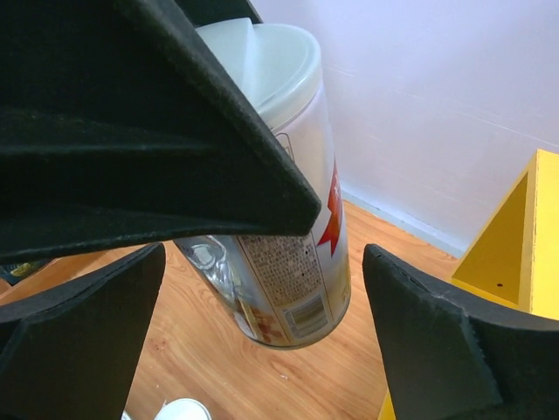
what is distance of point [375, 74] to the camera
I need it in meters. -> Approx. 0.549 meters
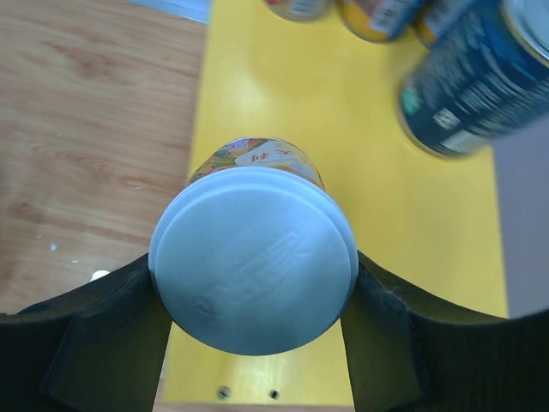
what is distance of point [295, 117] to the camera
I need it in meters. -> Approx. 0.252 meters
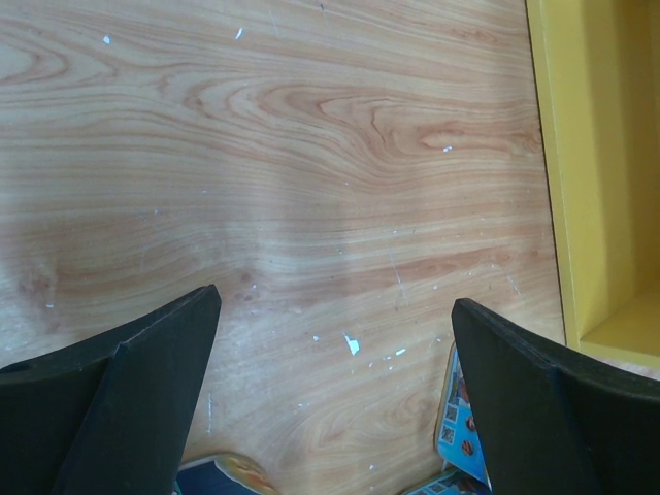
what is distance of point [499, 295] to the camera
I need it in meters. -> Approx. 0.339 meters
